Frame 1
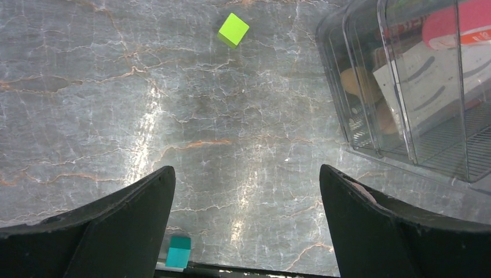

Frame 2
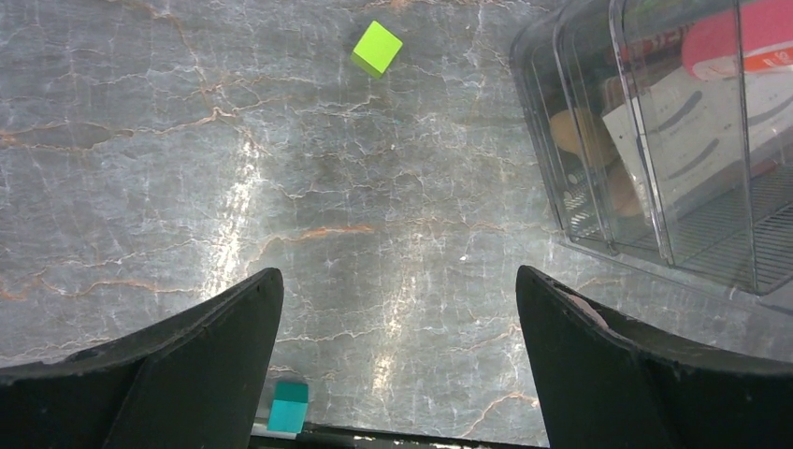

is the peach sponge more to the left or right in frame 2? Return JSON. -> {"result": "right"}
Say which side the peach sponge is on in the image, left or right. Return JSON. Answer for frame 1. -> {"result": "right"}
